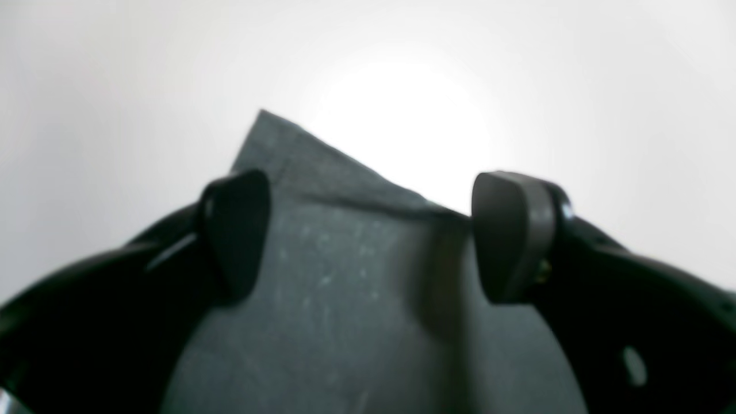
<question>How much more distant than the point at (73, 214) is the point at (631, 56)?
Options: 4 cm | 7 cm</question>
<answer>7 cm</answer>
<question>How far is the point at (15, 65) from me, looking through this camera?
Options: 6 cm | 11 cm</question>
<answer>11 cm</answer>
<question>Range to the point at (185, 20)?
Options: 8 cm | 12 cm | 33 cm | 20 cm</question>
<answer>12 cm</answer>
<question>So how far away from us is the point at (731, 79) in this picture?
Options: 45 cm | 19 cm | 29 cm</question>
<answer>19 cm</answer>
<question>6 cm — is the point at (133, 107) closer than that to the camera?
Options: Yes | No</question>
<answer>No</answer>
